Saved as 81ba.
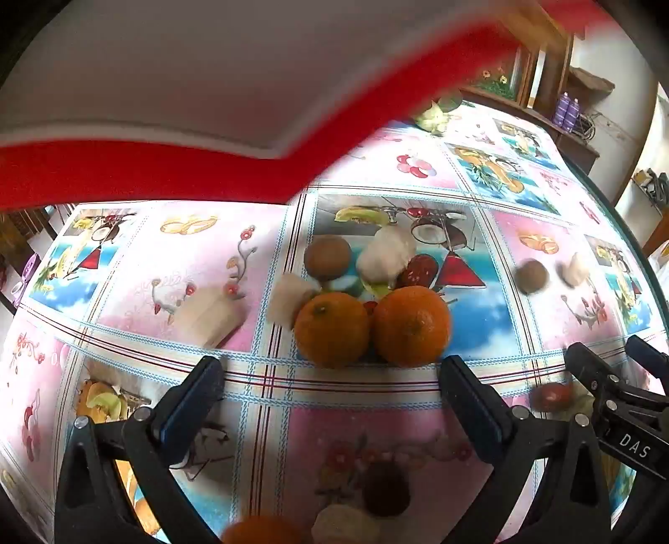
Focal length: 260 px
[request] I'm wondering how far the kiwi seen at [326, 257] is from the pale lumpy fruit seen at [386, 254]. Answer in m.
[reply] 0.04 m
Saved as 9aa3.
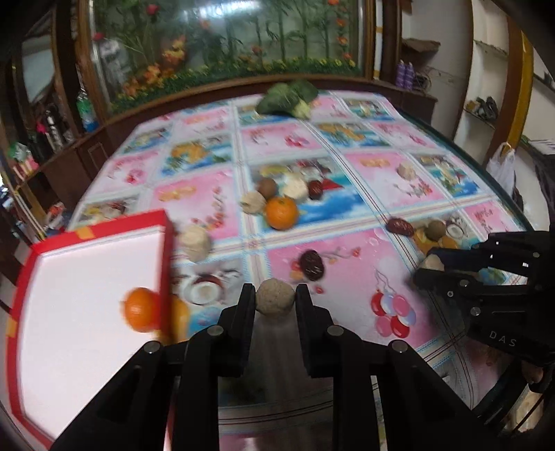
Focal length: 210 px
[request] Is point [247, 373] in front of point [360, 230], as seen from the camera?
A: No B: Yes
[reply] B
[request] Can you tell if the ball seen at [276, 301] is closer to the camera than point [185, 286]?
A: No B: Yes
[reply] B
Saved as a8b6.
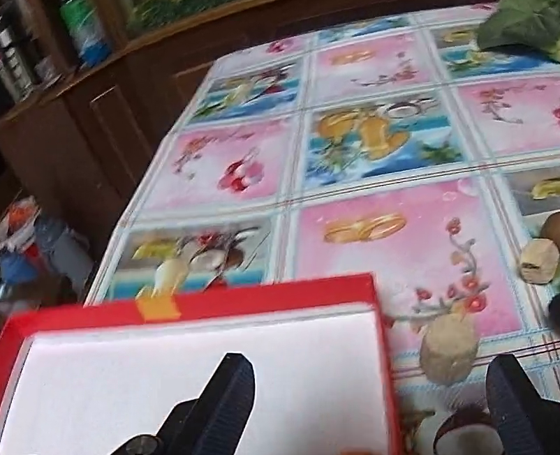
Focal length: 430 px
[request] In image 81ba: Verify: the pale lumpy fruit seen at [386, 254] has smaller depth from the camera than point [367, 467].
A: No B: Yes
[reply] A
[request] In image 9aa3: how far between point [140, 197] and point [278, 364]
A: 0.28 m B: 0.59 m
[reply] A
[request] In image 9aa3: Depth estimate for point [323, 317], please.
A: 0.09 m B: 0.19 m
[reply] A
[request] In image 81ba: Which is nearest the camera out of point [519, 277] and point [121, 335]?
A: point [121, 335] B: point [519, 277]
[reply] A
